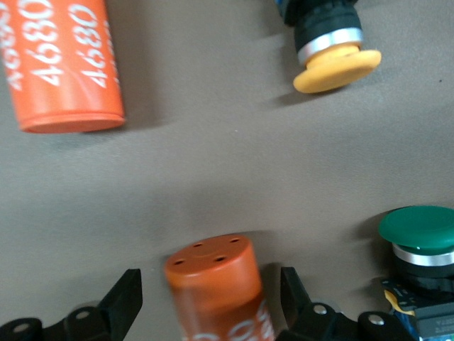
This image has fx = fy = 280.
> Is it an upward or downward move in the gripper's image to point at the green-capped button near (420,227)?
Looks like up.
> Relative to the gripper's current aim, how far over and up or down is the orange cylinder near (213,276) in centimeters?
Move the gripper 0.4cm to the right and 2.1cm up.
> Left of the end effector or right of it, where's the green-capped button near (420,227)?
Right, no doubt.
